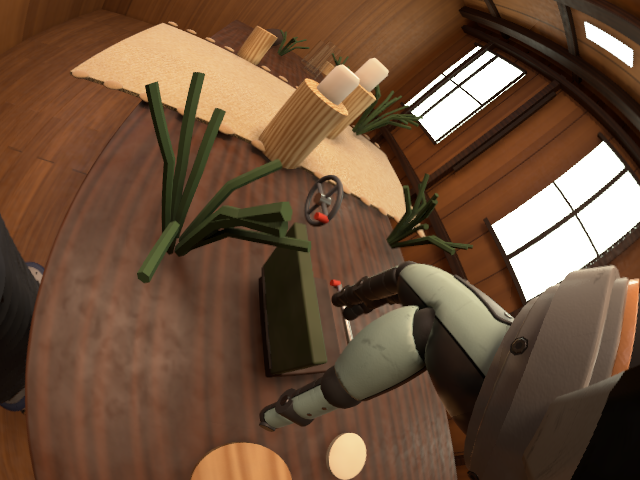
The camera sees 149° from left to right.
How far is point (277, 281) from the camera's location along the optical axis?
0.33 meters

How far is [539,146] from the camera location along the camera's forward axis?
1763 mm

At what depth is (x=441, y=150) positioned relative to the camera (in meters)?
2.79

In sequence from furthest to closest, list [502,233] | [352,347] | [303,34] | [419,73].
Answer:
[419,73] → [303,34] → [502,233] → [352,347]

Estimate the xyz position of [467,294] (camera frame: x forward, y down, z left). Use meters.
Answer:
(0.067, 0.017, -0.047)

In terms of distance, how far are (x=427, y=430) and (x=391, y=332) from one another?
727 millimetres

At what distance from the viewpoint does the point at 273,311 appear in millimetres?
327

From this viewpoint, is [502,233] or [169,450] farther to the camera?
[502,233]

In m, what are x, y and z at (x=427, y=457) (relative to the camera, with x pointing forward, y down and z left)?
(0.445, 0.600, -0.297)

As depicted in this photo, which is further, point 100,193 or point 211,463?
point 100,193

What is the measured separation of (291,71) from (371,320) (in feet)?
5.19

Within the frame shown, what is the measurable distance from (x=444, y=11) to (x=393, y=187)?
12.545 feet

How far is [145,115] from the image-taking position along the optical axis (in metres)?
0.42

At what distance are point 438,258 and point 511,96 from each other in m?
2.32

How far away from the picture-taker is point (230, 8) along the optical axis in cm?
214.0

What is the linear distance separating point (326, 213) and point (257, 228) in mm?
283

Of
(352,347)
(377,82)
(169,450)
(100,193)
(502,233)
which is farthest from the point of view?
(502,233)

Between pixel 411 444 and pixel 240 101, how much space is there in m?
1.13

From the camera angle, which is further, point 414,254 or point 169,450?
point 414,254

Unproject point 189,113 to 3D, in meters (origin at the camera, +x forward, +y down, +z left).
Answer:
(0.247, -0.156, 0.161)

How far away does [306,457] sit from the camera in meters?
0.30

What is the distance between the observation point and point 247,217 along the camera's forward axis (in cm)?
23.3

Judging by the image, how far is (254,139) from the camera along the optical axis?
0.62 meters
